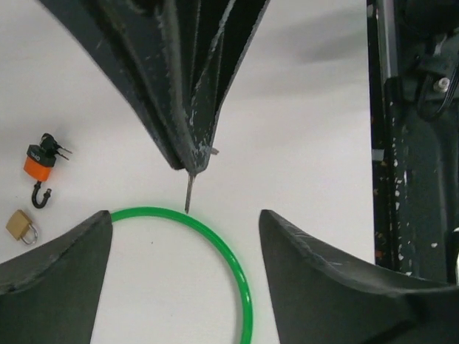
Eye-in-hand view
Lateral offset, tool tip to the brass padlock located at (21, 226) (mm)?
256 millimetres to the left

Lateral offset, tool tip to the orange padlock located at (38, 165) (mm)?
225 millimetres to the left

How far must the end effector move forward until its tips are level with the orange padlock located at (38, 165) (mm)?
235 millimetres

